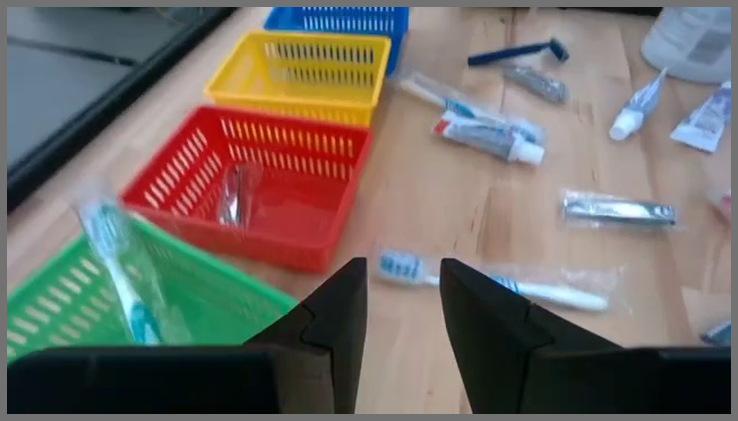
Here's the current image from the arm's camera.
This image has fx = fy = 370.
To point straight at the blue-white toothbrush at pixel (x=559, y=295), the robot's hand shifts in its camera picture down.
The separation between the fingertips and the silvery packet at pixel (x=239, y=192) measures 234 mm.
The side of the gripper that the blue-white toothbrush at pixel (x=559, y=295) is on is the right.
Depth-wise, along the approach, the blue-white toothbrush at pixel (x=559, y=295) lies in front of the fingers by 119 mm.
